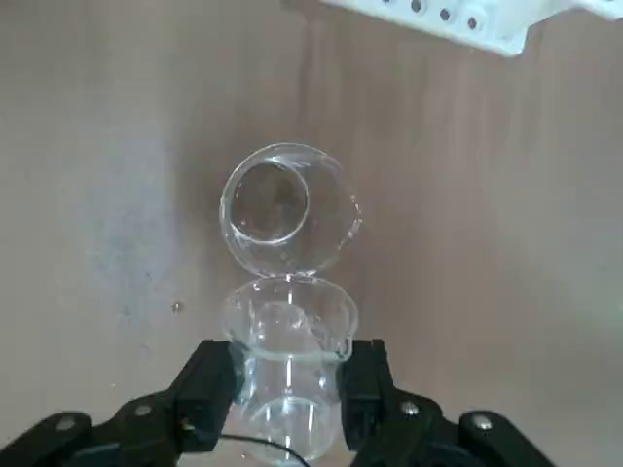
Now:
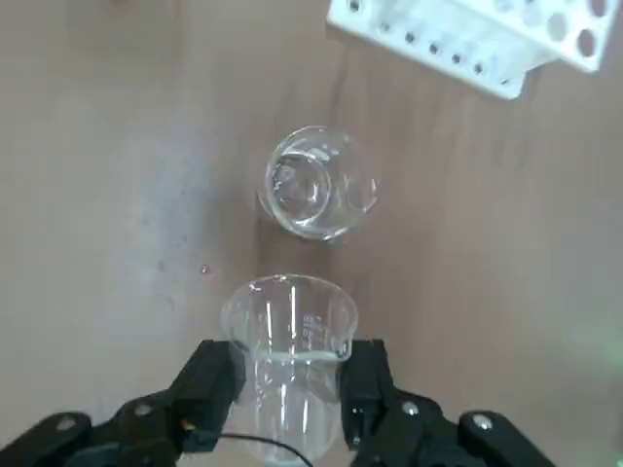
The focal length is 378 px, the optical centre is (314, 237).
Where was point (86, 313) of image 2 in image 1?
[48, 374]
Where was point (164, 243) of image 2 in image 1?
[125, 284]
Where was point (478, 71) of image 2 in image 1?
[472, 26]
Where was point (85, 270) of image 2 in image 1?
[37, 329]
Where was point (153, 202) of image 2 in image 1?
[102, 240]
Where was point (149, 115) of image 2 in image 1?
[77, 137]
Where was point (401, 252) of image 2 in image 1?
[399, 252]
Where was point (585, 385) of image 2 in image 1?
[606, 360]
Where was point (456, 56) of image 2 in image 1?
[444, 11]
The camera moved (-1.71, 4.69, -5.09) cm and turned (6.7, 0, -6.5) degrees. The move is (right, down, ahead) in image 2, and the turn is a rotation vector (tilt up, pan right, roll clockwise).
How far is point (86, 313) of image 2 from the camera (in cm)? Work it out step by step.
In image 1: (48, 374)
Lens distortion: small
Without the rotation = (48, 374) rotated by (-6.7, 0, 6.5) degrees = (19, 393)
Disparity in y = 393 - 313 = 80 px
Pixels from centre = 393 - 237 = 156 px
Depth = (focal length × move down - pixels from centre × move ahead) / disparity = (378 × 4.69 - 156 × (-5.09)) / 80 = (1772.82 - (-794.04)) / 80 = 2566.86 / 80 = 32.1 cm
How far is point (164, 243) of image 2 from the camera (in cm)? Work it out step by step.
In image 1: (125, 284)
Lens distortion: small
Without the rotation = (125, 284) rotated by (-6.7, 0, 6.5) degrees = (115, 307)
Disparity in y = 307 - 243 = 64 px
Pixels from centre = 307 - 237 = 70 px
Depth = (focal length × move down - pixels from centre × move ahead) / disparity = (378 × 4.69 - 70 × (-5.09)) / 64 = (1772.82 - (-356.3)) / 64 = 2129.12 / 64 = 33.3 cm
